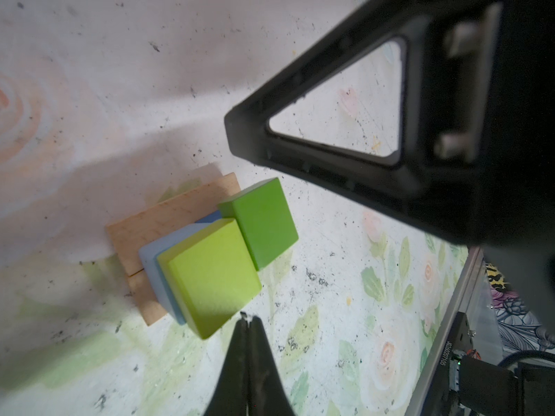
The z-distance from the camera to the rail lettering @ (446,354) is 38 centimetres.
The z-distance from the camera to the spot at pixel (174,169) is 13 centimetres.
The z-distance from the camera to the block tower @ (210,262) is 8 centimetres.
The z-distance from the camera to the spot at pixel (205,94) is 15 centimetres.
